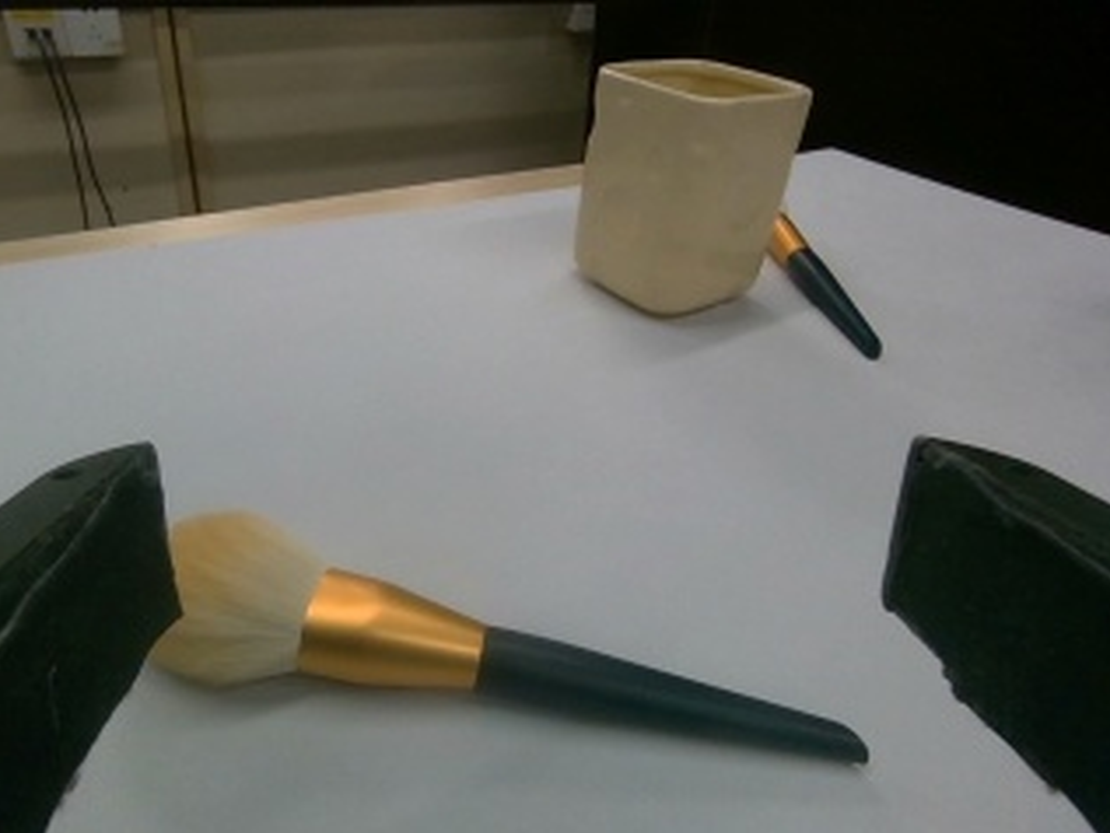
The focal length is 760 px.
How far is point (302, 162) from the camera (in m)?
1.603
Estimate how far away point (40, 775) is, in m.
0.067
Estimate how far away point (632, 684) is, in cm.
19.6
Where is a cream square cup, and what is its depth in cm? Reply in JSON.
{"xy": [688, 183], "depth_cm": 34.6}
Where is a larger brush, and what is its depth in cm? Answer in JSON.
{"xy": [411, 638], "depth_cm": 19.8}
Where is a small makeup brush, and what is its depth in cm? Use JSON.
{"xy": [817, 285], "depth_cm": 41.5}
